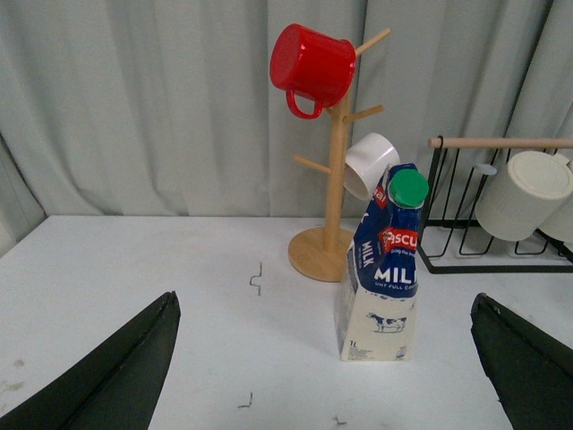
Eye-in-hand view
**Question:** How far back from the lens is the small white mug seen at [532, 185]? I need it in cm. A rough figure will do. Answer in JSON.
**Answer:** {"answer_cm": 41}

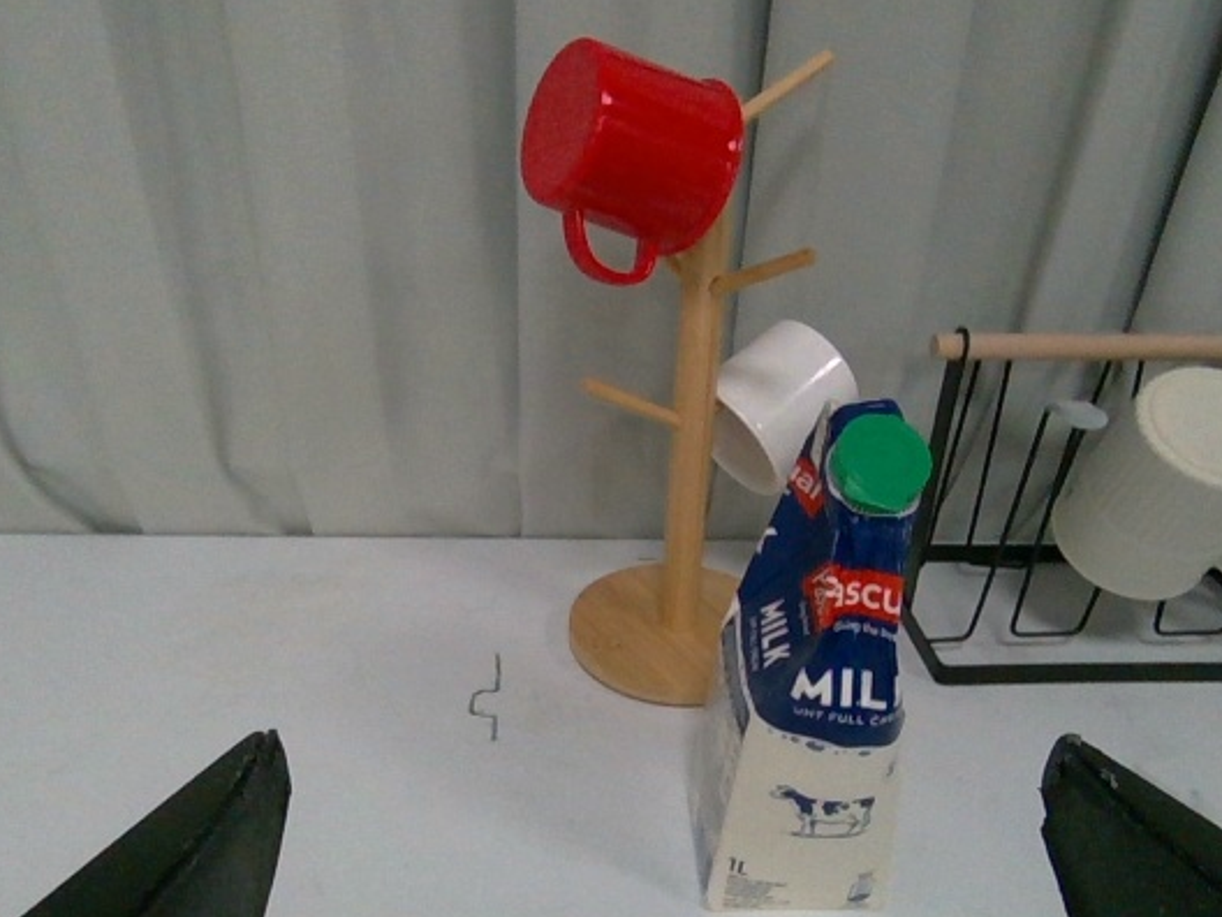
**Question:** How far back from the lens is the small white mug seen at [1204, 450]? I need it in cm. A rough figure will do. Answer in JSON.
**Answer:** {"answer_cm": 41}

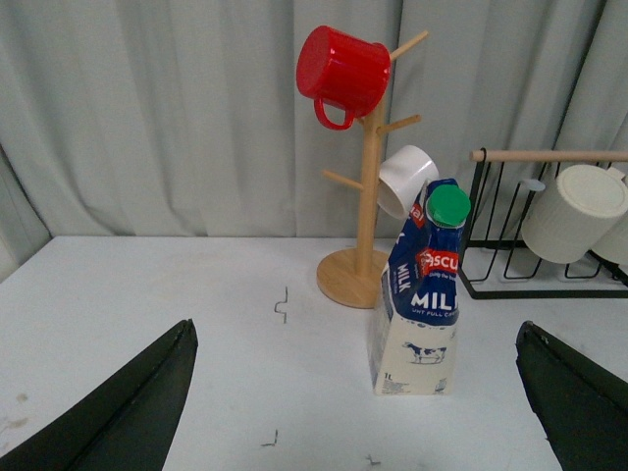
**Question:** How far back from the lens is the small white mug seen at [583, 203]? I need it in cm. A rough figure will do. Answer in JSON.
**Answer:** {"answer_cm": 41}

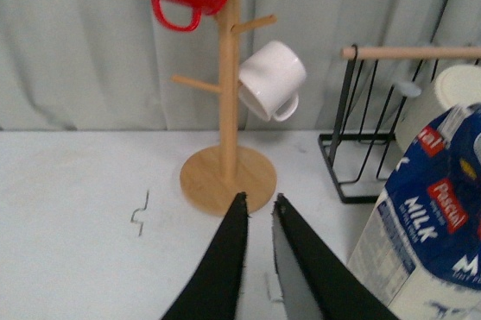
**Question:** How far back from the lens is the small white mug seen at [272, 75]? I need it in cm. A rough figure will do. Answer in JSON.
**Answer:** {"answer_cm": 37}

